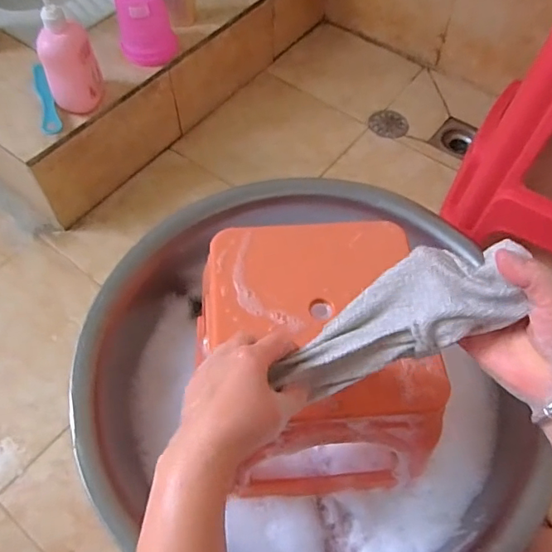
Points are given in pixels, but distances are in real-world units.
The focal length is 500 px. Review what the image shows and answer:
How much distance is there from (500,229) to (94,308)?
62.1cm

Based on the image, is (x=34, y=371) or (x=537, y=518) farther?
(x=34, y=371)

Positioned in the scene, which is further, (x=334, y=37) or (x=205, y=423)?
(x=334, y=37)

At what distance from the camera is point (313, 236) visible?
0.55m

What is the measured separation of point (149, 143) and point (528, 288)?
78.6cm

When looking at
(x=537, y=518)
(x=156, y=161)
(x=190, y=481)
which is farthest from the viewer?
(x=156, y=161)

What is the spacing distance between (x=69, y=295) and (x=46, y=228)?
0.504ft

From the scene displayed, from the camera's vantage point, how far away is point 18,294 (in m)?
0.80

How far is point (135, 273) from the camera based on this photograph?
652mm

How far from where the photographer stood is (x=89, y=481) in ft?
1.66

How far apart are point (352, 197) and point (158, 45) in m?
0.43

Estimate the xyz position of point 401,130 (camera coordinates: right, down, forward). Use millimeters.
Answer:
(262, -303, 1038)

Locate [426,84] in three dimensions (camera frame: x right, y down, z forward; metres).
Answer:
(0.334, -0.424, 1.106)

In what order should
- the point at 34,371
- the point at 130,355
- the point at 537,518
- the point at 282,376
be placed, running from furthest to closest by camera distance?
the point at 34,371, the point at 130,355, the point at 537,518, the point at 282,376

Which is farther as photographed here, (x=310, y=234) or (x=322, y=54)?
(x=322, y=54)

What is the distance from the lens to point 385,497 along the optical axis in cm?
59.8

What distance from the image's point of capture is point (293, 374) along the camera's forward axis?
382 mm

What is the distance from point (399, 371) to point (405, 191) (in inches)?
22.39

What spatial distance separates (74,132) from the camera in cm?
78.7

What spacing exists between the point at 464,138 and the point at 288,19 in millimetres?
469

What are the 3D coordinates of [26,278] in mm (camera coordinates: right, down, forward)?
(-412, 3, 821)

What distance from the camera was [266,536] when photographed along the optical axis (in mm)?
551

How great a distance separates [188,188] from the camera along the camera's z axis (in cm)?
94.0
